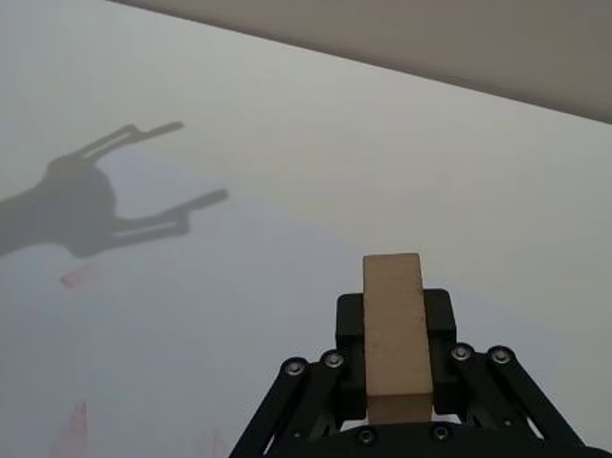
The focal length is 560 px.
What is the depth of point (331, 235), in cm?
30.6
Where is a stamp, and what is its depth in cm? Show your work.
Pixel: (395, 337)
Edges: (365, 338), (427, 336)
Span in pixels = sqrt((427 - 365)^2 + (338 - 336)^2) = 62 px
True span: about 1.7 cm
Distance = focal length * true span / span in pixels = 560 * 1.7 / 62 = 15.4 cm
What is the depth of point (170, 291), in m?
0.28
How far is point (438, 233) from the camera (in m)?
0.31
